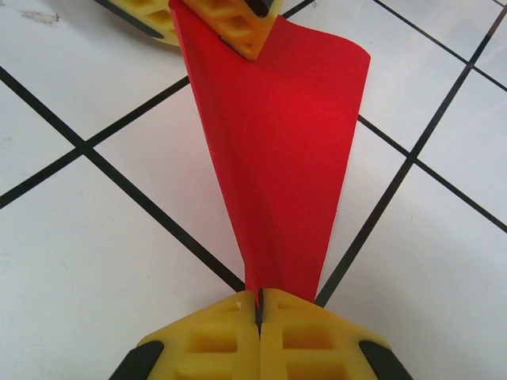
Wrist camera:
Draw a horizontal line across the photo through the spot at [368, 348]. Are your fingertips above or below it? above
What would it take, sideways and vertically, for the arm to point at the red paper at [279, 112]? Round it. right: 1 centimeter / up: 4 centimeters
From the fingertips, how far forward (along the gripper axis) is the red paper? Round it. approximately 7 centimeters
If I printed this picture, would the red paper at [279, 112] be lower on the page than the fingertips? no
